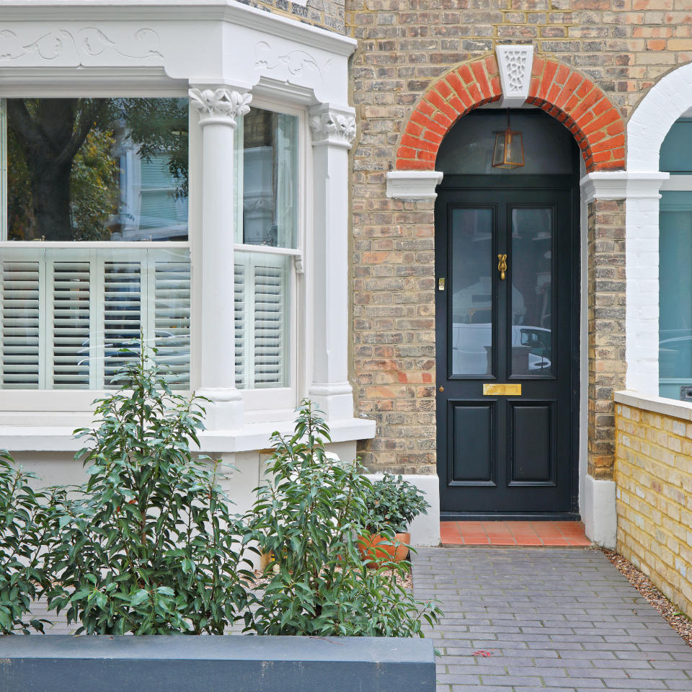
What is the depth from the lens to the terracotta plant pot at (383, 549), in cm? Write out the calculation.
Edge pixels: (357, 544), (410, 543)
True size across the line of sight ≈ 35.2 cm
Size in pixels = √((410 − 357)² + (544 − 543)²) = 53 px
Focal length ≈ 800 px
Depth = focal length × true size ÷ size in pixels = 800 × 35.2 ÷ 53 = 531.3 cm
